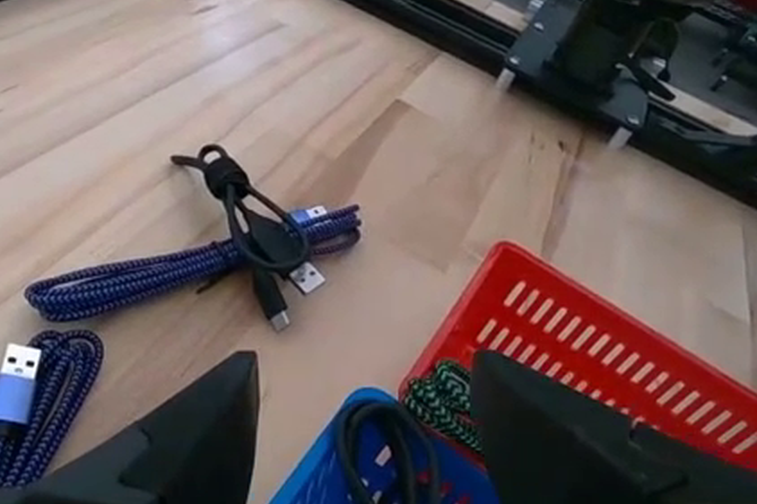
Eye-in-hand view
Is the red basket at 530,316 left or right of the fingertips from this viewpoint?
right

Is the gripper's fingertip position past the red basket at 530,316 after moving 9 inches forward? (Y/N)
Y

